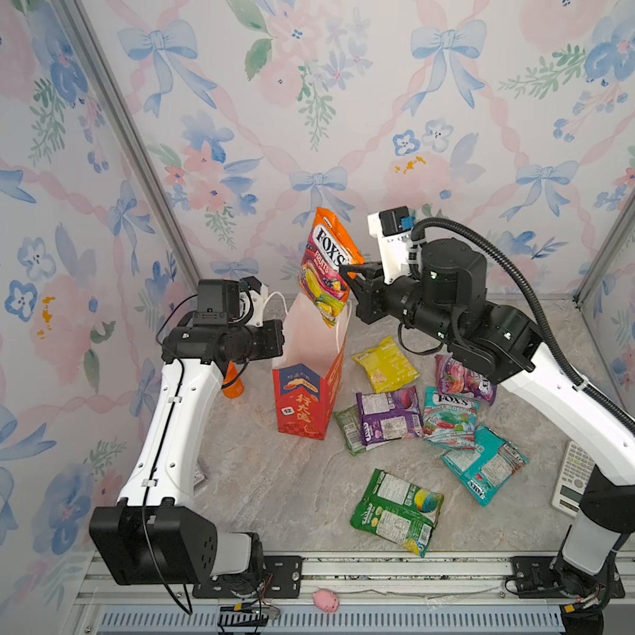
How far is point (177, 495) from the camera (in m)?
0.41
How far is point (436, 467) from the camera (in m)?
0.90
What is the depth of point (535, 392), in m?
0.45
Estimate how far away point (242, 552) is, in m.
0.63
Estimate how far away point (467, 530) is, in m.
0.81
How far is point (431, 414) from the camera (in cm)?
95.6
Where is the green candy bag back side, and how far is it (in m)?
(404, 514), 0.799 m
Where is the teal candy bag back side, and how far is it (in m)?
(483, 472), 0.857 m
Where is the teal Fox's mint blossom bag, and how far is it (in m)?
(448, 422), 0.925 m
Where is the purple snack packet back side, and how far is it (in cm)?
(390, 415), 94.4 cm
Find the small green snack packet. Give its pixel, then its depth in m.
(347, 417), 0.963 m
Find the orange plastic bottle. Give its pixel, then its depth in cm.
(236, 389), 98.7 cm
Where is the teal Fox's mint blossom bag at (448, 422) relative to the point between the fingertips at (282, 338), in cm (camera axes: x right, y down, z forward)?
35.8, 19.6, 13.4
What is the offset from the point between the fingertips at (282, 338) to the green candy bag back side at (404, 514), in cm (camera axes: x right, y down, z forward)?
24.4, 35.5, 0.9
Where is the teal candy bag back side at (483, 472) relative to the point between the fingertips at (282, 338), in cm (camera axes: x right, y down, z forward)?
42.0, 28.9, 6.6
